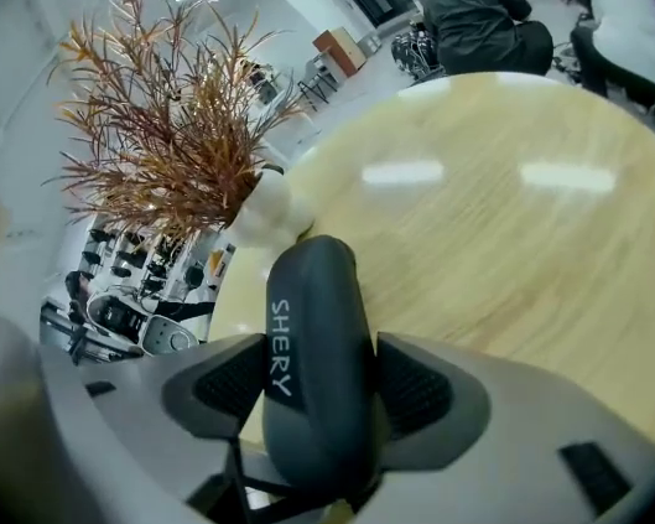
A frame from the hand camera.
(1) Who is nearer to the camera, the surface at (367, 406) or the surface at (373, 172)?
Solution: The surface at (367, 406) sits closer.
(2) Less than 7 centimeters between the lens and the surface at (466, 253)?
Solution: No
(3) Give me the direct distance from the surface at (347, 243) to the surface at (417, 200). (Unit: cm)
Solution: approx 7.2 centimeters
